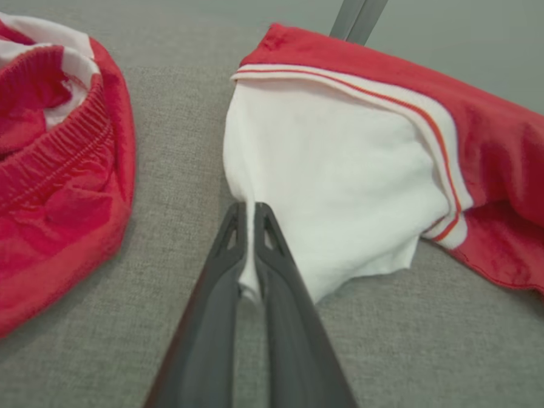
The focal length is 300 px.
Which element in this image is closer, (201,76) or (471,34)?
(201,76)

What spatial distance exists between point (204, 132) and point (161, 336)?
0.370 ft

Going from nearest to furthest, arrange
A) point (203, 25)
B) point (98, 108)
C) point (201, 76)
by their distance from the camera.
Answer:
1. point (98, 108)
2. point (201, 76)
3. point (203, 25)

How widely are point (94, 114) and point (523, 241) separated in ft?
0.735

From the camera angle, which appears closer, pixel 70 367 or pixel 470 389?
pixel 70 367

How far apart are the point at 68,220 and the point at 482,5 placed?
74.9 centimetres

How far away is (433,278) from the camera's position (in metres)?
0.158

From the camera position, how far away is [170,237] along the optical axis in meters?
0.129

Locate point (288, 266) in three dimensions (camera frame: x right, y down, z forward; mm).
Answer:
(4, 16, 78)

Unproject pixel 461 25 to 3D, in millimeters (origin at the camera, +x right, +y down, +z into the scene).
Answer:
(363, -343, 588)

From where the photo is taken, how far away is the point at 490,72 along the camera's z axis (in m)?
0.664

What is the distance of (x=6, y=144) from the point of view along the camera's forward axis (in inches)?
4.10

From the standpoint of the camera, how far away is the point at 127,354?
0.333 feet

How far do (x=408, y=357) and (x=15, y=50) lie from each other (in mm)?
228

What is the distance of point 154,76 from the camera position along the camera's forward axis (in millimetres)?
193

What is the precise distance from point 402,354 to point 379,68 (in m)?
0.131

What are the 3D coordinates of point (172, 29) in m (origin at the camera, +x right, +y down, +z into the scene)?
(-0.087, -0.154, 0.247)

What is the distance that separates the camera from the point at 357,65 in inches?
5.96

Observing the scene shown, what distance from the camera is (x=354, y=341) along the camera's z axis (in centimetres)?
12.9

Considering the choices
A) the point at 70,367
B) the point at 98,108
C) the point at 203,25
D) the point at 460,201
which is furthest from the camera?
the point at 203,25

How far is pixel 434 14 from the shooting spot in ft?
1.878

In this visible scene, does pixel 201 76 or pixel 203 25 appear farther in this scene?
pixel 203 25

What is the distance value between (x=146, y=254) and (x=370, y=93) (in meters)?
0.121
